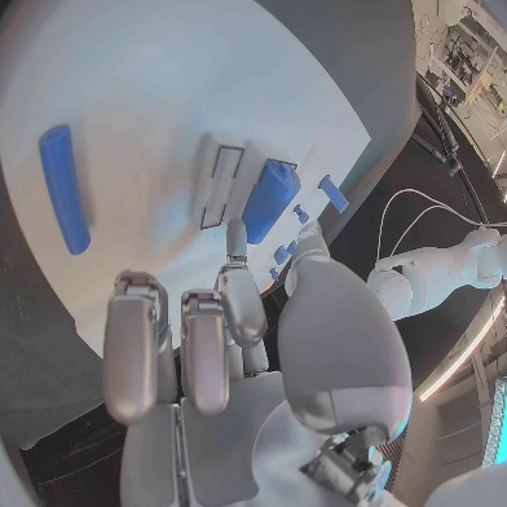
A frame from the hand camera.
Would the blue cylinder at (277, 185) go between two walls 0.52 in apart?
no
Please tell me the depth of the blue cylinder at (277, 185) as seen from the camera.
The estimated depth of the blue cylinder at (277, 185) from the camera is 11.7 cm.
